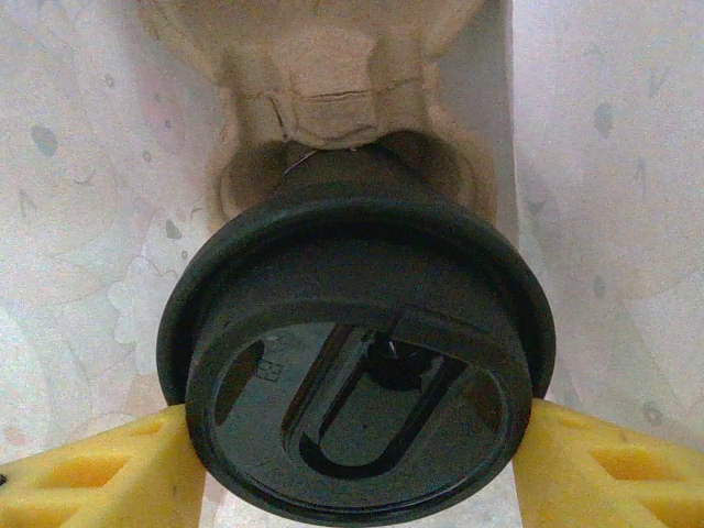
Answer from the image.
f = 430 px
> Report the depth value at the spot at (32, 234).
10.2 cm
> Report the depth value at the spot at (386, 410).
8.0 cm
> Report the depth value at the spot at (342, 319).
6.9 cm
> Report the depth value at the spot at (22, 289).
9.8 cm
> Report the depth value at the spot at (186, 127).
16.0 cm
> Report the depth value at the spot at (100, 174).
12.3 cm
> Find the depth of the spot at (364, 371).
7.6 cm
